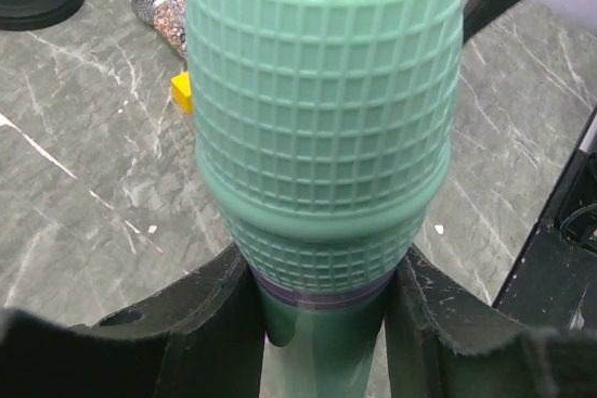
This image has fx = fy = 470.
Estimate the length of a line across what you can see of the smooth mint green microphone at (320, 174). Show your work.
True span ≈ 4.0 cm
Endpoints: (202, 174), (444, 174)
Apparent span = 444 − 202 = 242 px
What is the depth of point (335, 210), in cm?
7.1
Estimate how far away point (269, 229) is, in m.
0.075
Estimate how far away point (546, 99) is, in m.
0.560
